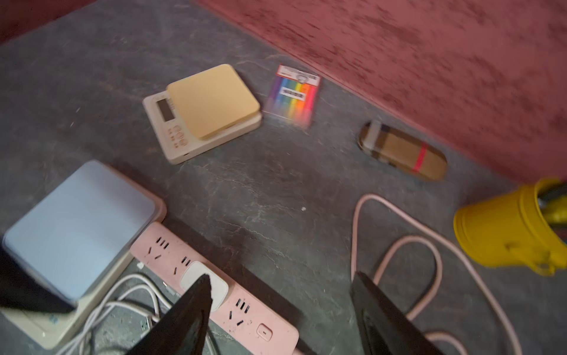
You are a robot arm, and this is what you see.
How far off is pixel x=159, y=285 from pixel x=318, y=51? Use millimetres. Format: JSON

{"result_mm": 506}

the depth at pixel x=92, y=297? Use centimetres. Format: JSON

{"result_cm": 23.4}

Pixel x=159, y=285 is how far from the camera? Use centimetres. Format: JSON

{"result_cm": 26.3}

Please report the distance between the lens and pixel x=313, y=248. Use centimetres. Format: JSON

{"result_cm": 30.2}

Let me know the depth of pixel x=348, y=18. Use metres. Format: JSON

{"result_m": 0.376}

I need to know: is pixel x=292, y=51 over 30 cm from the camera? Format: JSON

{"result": true}

